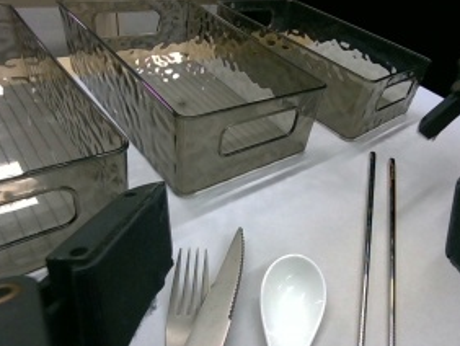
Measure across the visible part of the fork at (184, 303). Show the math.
Real span ~ 1.8 cm
Edge pixels: (171, 301), (200, 306)
Span in the image = sqrt((200 - 171)**2 + (306 - 301)**2) = 29 px
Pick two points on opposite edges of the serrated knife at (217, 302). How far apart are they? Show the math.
Real span ~ 1.9 cm
Edge pixels: (205, 297), (232, 309)
Span in the image = sqrt((232 - 205)**2 + (309 - 297)**2) = 30 px
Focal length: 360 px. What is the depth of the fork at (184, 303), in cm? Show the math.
Distance from the camera = focal length * real span / span in the image = 360 * 1.8 / 29 = 22.3 cm
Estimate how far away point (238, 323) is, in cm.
21.7
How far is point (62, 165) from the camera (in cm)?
18.4
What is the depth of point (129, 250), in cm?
7.2
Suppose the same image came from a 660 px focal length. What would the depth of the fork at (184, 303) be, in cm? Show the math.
Distance from the camera = focal length * real span / span in the image = 660 * 1.8 / 29 = 41.0 cm
